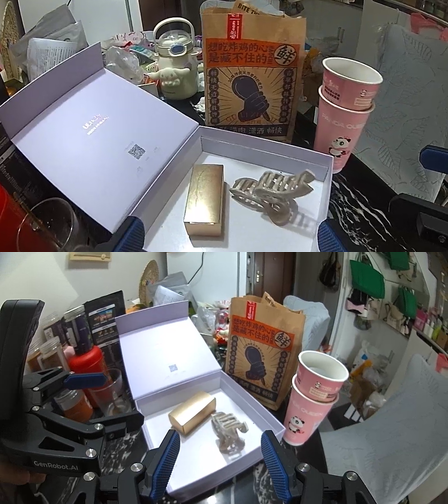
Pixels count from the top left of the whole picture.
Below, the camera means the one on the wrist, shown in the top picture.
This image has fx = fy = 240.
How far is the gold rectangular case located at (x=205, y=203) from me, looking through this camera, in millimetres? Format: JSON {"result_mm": 294}
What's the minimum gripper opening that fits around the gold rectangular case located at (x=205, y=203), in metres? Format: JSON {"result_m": 0.048}
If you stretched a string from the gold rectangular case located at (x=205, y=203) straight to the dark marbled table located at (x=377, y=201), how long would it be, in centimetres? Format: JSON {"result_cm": 27.4}
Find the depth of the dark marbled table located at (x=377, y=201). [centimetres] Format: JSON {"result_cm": 32.7}
